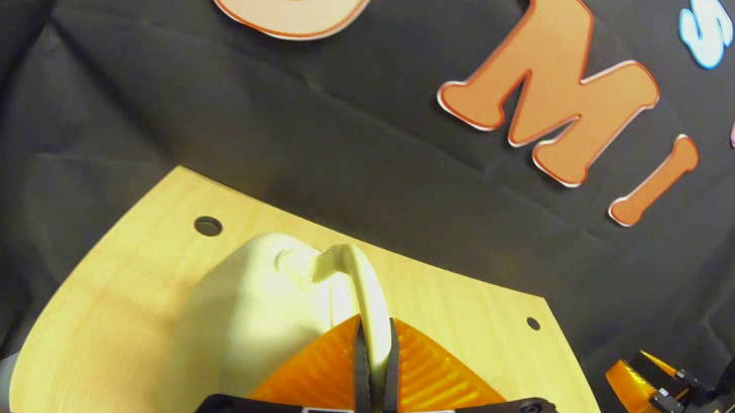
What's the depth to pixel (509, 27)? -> about 40.1 cm
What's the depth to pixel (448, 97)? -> about 49.8 cm
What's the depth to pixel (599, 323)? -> about 66.2 cm
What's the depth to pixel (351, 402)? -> about 7.9 cm
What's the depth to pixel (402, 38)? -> about 43.5 cm
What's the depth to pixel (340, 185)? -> about 65.5 cm
